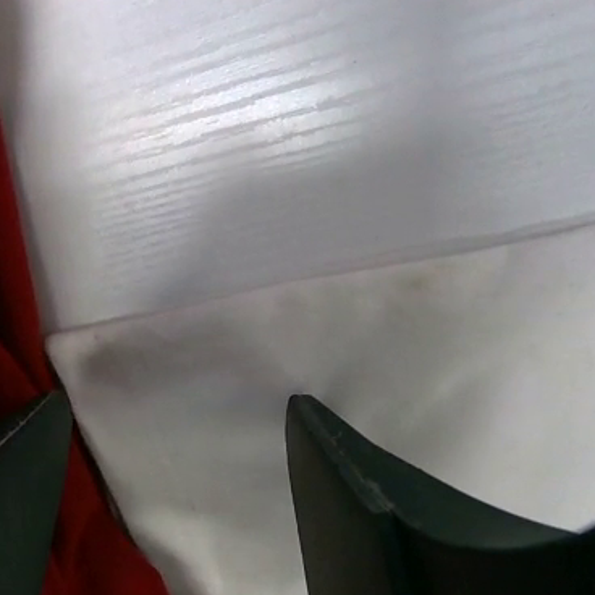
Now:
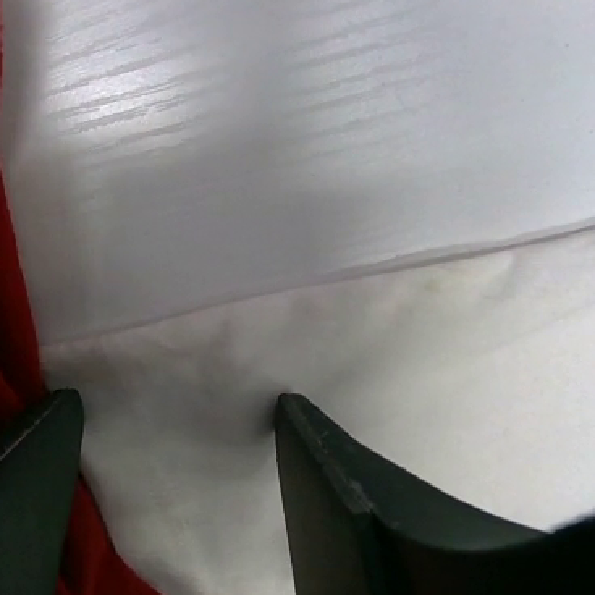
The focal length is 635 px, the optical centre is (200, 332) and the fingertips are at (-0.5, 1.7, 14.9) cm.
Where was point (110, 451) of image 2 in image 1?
[115, 438]
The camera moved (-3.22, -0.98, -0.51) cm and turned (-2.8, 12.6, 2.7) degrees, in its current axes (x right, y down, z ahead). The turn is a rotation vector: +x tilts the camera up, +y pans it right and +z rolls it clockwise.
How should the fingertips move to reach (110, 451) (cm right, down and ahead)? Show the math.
Match in image 1: (115, 438)
Lens distortion: small
Corrected for the turn = (115, 438) rotated by (2.8, -12.6, -2.7) degrees = (-28, 419)
Shift in x = -28 - 110 = -138 px
Pixels from centre = -28 - 200 = -228 px
Depth = (focal length * move right - pixels from centre * move ahead) / shift = (635 * (-3.22) - (-228) * (-0.51)) / (-138) = (-2044.7 - 116.28) / (-138) = -2160.98 / (-138) = 15.7 cm
Right of the camera = (x - centre x) * depth / focal length = (110 - 200) * 15.7 / 635 = -2.2 cm
Down from the camera = (y - centre y) * depth / focal length = (451 - 332) * 15.7 / 635 = 2.9 cm
From the fingertips = (right, down, depth) - fingertips = (-2.2, 2.9, 15.7) - (-0.5, 1.7, 14.9) = (-1.7, 1.2, 0.8) cm
Would the fingertips close on that exact spot? maybe
